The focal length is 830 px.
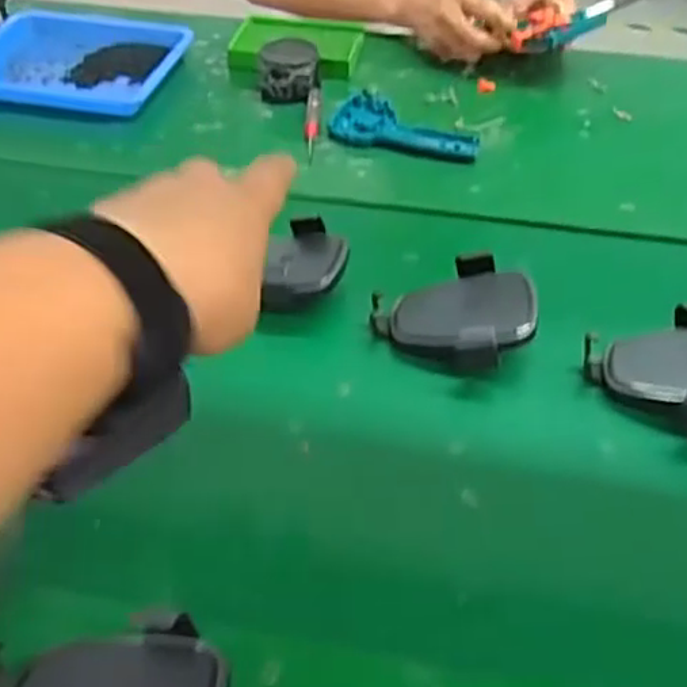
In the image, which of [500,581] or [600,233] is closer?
[500,581]

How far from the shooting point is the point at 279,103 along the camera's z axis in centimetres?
85.1

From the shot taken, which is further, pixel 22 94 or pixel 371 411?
pixel 22 94

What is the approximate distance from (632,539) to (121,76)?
0.701 m

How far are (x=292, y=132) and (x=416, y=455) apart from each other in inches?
15.73

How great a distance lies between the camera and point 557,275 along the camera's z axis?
0.663 m

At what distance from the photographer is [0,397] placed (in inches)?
9.67

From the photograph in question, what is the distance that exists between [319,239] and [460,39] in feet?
1.134

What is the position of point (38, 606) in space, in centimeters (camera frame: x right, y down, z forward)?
(-15.4, 13.2, 43.3)

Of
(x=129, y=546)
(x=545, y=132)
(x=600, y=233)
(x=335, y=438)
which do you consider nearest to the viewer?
(x=129, y=546)

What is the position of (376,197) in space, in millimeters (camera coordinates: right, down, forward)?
(29, -130, 732)

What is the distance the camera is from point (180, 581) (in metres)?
0.458

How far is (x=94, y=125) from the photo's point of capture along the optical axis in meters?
0.838

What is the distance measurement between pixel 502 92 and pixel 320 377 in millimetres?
458

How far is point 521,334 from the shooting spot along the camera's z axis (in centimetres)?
56.9

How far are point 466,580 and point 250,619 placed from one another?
0.400 ft

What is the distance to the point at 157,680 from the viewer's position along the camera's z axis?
393mm

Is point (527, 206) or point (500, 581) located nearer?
point (500, 581)

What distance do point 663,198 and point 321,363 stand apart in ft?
1.185

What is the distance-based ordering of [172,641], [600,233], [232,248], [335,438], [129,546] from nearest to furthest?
[232,248], [172,641], [129,546], [335,438], [600,233]

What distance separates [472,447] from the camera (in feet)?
1.777

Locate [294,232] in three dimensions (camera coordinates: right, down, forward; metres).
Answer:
(-0.039, -0.089, 0.664)

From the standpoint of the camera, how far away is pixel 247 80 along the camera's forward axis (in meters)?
0.888
